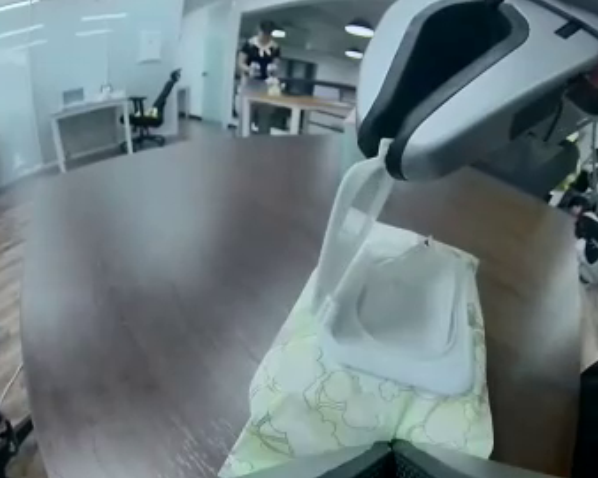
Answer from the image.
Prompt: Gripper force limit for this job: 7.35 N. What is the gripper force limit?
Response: The gripper force limit is 7.35 N.

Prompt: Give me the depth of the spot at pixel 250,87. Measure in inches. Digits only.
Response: 125.4

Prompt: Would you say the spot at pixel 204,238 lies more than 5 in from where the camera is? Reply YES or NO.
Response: YES

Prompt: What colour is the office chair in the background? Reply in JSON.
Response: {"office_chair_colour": "black"}

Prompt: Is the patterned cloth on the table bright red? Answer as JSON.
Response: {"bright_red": false, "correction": "The patterned cloth is pale yellow-green."}

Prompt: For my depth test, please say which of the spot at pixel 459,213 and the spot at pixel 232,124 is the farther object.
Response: spot at pixel 232,124

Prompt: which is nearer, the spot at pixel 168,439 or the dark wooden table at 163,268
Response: spot at pixel 168,439

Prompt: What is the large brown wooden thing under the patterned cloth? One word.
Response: Table

